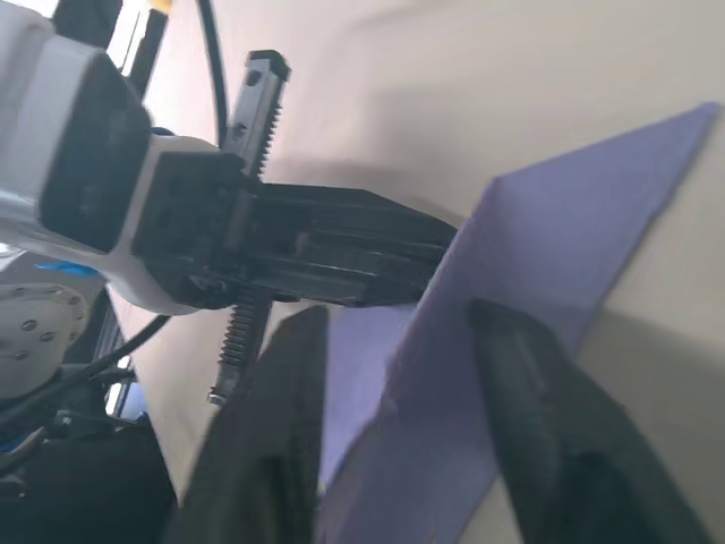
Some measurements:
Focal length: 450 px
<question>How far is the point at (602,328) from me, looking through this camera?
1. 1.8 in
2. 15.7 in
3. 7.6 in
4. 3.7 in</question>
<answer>4.</answer>
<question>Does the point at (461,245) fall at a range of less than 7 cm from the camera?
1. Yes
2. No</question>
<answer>2.</answer>
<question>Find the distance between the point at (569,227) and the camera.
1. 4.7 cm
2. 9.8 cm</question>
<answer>2.</answer>
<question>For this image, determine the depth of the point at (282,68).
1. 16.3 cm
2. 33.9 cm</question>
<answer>1.</answer>
